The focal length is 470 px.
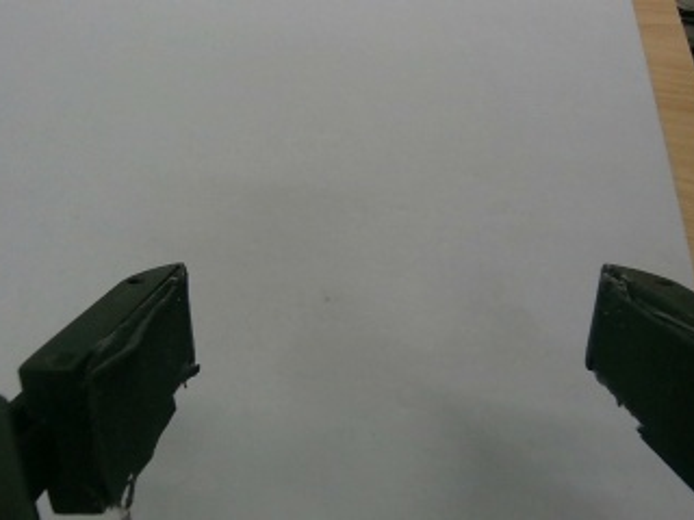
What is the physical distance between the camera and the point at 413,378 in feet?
0.445

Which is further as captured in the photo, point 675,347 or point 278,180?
point 278,180

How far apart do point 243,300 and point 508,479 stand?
0.090m

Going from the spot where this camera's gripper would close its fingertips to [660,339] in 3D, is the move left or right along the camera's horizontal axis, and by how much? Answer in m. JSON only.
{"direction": "right", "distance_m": 0.042}

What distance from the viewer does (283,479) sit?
119mm

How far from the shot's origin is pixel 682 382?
0.072m

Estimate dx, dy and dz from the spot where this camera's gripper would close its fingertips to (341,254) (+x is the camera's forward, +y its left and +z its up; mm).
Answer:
(45, 11, 8)

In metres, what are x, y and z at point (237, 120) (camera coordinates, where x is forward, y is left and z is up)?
(0.190, 0.044, 0.057)

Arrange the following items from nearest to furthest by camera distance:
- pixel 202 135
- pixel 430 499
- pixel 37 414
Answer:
pixel 37 414, pixel 430 499, pixel 202 135

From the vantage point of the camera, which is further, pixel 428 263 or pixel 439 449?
pixel 428 263

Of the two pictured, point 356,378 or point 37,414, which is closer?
point 37,414

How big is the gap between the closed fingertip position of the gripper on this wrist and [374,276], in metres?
0.041

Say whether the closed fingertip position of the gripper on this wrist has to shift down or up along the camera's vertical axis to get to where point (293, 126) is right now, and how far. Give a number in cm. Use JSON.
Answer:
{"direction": "up", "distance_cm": 6.0}

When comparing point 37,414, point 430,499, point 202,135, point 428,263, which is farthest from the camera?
point 202,135

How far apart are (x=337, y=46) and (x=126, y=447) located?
0.665 feet

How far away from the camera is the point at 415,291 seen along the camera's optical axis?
151 mm

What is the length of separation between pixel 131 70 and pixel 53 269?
0.336 ft

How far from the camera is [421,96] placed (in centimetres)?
20.6

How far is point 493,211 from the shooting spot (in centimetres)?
17.2

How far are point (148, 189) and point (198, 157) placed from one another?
2.3 cm

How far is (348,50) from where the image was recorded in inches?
8.69

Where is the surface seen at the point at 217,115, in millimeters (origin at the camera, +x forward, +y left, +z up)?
(191, 52, 59)

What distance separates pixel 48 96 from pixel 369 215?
143 millimetres

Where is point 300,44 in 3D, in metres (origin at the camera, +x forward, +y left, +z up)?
(0.221, 0.022, 0.102)

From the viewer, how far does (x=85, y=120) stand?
0.611ft

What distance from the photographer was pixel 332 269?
0.154 m
